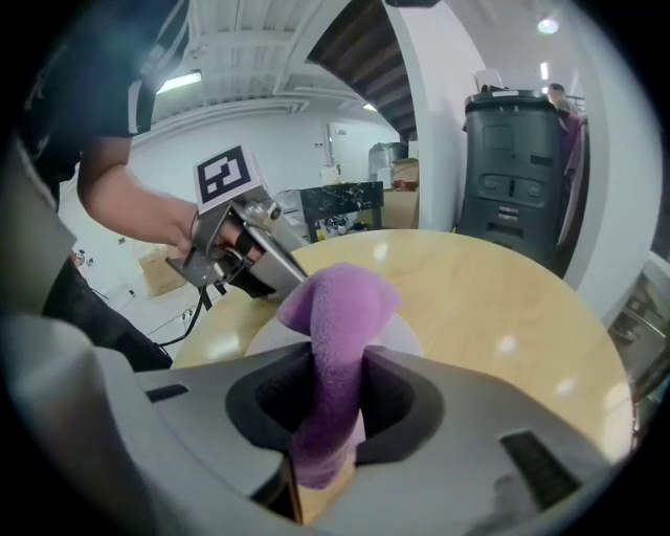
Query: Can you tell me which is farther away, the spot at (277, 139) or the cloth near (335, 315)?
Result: The spot at (277, 139)
